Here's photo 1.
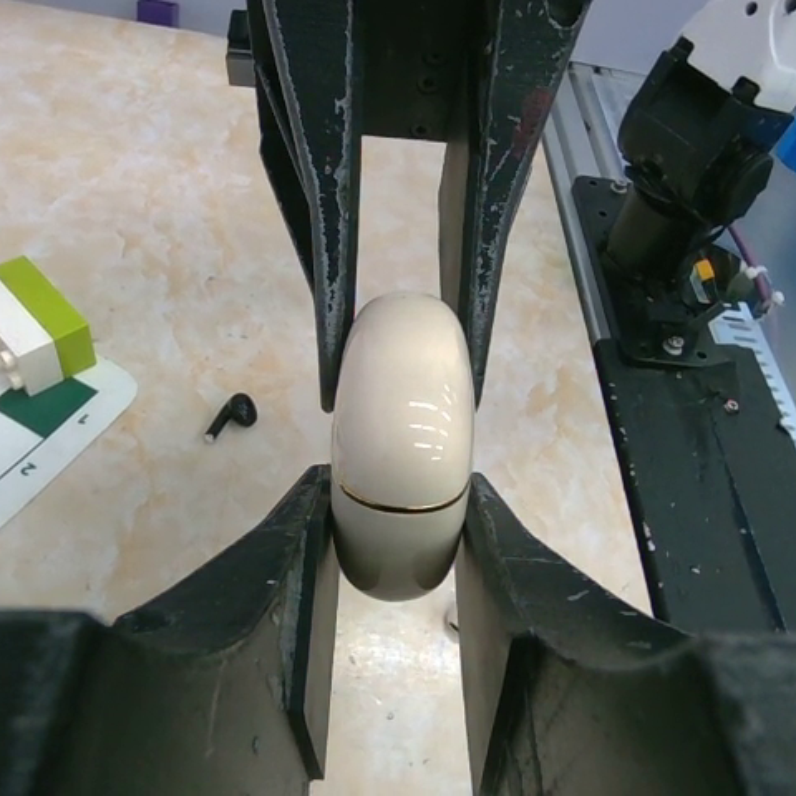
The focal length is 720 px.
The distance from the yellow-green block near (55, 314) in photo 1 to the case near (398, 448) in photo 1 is 12 inches.
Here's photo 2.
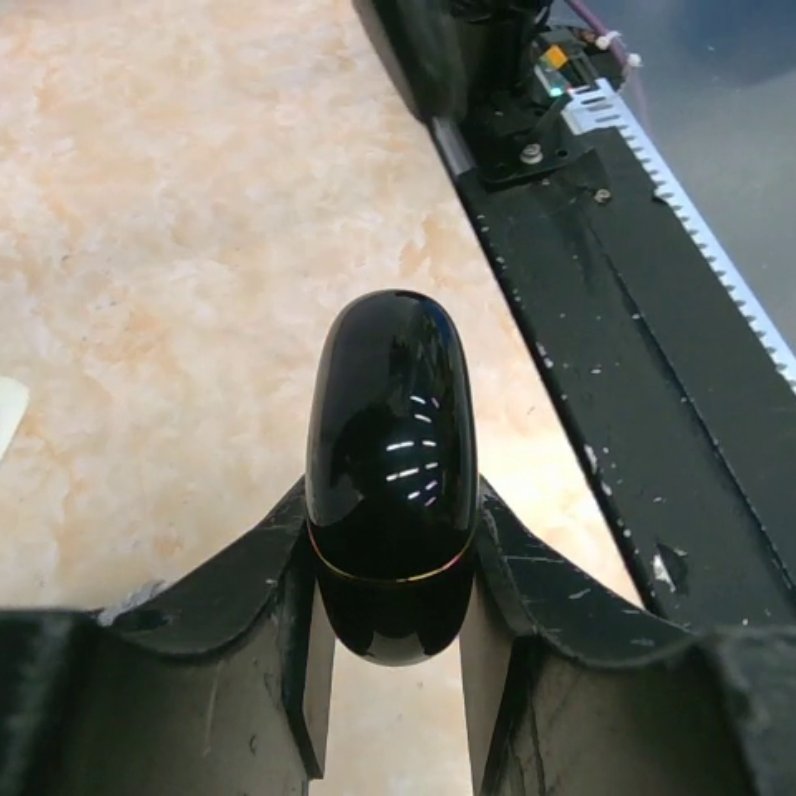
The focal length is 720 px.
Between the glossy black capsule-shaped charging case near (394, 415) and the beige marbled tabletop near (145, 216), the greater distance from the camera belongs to the beige marbled tabletop.
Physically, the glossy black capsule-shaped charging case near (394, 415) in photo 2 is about 2 inches in length.
